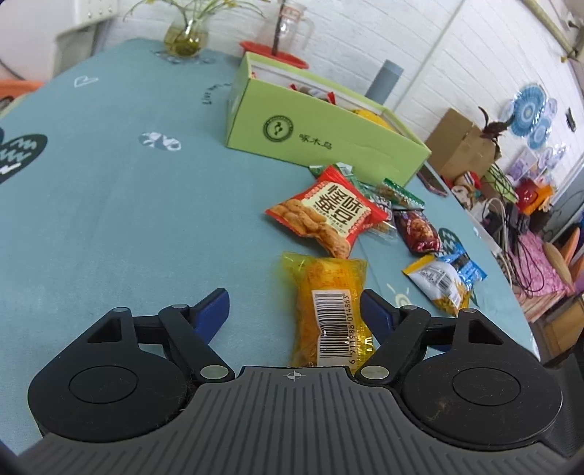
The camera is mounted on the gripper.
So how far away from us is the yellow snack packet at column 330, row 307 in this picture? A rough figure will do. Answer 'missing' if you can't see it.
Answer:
Around 16 cm.
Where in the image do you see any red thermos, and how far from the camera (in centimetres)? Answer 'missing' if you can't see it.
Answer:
missing
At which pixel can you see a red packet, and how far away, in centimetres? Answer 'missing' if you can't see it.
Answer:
column 324, row 212, 25 cm
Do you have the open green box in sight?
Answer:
yes
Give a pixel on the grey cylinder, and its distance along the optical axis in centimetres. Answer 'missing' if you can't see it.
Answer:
column 385, row 82, 64 cm
